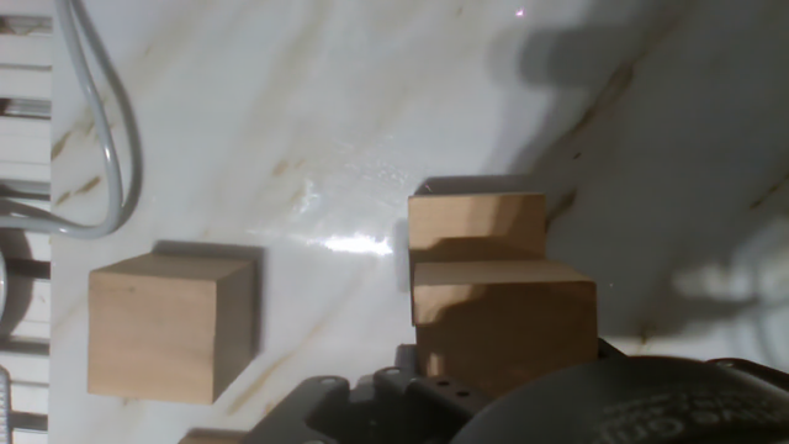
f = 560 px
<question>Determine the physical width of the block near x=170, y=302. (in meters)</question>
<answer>0.08 m</answer>
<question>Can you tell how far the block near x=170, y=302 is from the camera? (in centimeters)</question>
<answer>26 cm</answer>
